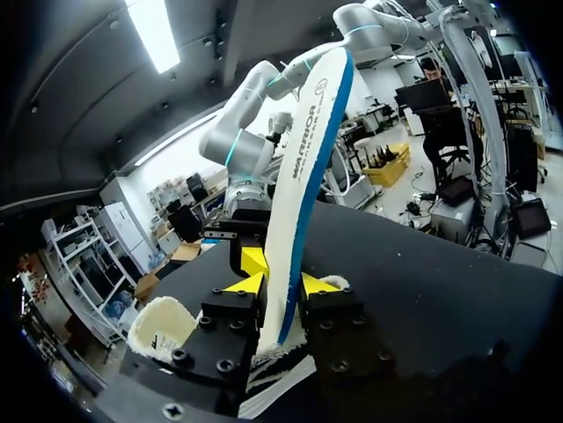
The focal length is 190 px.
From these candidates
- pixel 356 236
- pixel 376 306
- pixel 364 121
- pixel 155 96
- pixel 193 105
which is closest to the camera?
pixel 376 306

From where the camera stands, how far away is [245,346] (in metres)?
0.054

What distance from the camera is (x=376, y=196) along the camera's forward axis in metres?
1.881

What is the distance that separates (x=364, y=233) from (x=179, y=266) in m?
1.346

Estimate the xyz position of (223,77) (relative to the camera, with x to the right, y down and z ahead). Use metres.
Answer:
(-1.359, -2.903, 3.312)

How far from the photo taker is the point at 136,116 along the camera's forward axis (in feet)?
9.275

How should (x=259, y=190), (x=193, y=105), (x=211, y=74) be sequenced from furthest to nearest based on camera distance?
(x=193, y=105), (x=211, y=74), (x=259, y=190)

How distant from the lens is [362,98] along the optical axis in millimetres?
5115

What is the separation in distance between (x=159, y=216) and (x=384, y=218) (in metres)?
5.084

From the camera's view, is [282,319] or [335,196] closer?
[282,319]

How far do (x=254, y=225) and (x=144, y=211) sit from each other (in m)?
5.215

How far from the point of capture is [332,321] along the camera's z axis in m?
0.068

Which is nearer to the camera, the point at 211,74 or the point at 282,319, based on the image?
the point at 282,319

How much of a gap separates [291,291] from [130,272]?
3.965m

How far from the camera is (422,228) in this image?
1082 millimetres

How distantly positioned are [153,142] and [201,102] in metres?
1.519

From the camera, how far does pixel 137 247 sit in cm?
304.2

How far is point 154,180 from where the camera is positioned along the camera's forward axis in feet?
13.126

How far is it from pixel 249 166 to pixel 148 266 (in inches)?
158.48

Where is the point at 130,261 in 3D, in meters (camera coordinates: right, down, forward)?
(-2.993, 1.072, 2.619)

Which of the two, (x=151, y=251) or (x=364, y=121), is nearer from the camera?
(x=151, y=251)

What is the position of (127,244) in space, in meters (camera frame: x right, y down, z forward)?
(-3.158, 0.771, 2.750)

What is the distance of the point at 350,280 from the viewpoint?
22.0 centimetres
